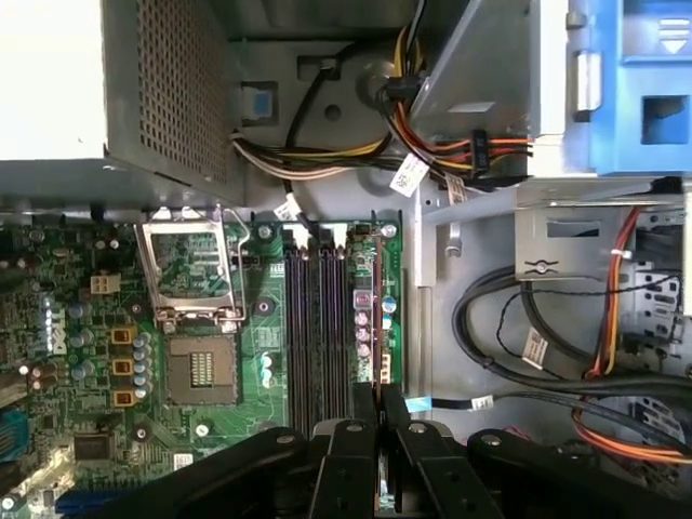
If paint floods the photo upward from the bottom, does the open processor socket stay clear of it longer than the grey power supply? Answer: No.
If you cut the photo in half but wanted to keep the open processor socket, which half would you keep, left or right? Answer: Left.
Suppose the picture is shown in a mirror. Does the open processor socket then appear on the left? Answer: No.
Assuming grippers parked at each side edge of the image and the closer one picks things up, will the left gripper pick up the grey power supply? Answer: Yes.
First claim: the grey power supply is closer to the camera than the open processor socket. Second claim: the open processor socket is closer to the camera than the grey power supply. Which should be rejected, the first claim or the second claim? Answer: The second claim.
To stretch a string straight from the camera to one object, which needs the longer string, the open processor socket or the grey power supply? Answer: The open processor socket.
